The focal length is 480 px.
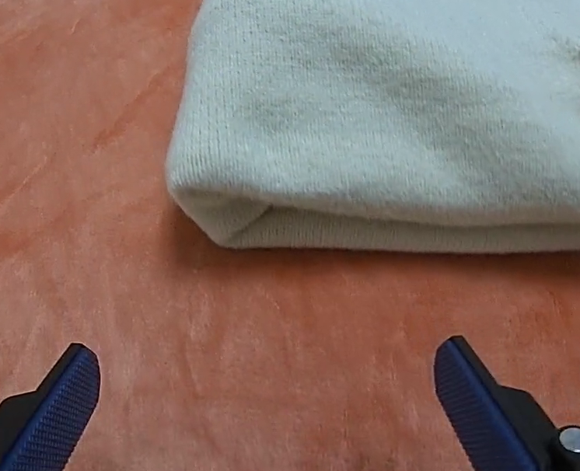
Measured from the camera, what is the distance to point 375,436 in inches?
6.69

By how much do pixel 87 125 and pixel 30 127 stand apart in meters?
0.037

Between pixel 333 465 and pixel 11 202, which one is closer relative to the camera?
pixel 333 465

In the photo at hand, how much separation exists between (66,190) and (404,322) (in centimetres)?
17.1

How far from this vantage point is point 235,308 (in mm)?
194

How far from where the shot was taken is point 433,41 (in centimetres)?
18.1

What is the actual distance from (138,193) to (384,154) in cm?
11.7

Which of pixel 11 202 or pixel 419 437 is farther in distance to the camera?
pixel 11 202

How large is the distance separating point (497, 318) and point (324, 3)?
6.02 inches

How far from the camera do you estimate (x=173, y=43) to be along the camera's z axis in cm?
28.5

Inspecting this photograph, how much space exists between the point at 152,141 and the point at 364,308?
136 millimetres

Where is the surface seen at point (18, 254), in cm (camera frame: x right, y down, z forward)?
(-12.8, 1.0, 20.1)

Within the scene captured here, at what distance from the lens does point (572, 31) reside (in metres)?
0.203

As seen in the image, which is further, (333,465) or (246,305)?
(246,305)

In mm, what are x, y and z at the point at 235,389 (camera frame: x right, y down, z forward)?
(-21, 59, 177)

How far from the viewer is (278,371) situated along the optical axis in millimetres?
181

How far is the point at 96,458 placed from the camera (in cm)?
16.1

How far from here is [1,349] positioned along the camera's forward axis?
6.97 inches

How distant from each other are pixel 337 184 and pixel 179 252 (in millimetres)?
76

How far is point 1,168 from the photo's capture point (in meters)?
0.228

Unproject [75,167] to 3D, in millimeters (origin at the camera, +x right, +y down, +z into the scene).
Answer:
(-111, -35, 229)
